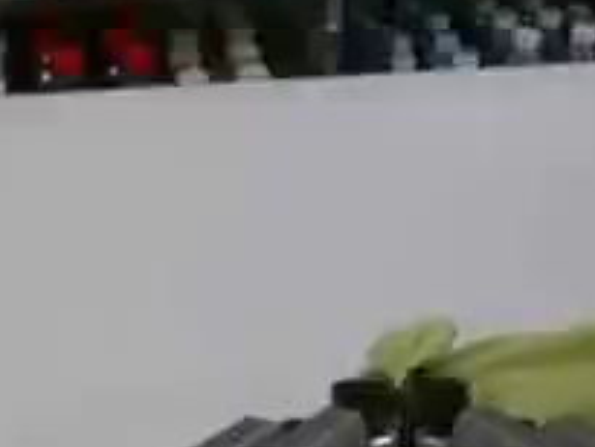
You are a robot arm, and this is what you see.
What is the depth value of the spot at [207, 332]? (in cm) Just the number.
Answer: 37.3
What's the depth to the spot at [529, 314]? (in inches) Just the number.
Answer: 15.2
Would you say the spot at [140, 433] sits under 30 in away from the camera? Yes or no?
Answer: Yes.
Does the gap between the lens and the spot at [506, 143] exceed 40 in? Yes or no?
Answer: No.
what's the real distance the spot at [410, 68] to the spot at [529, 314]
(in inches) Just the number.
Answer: 31.6
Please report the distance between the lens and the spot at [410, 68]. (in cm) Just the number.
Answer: 115.4
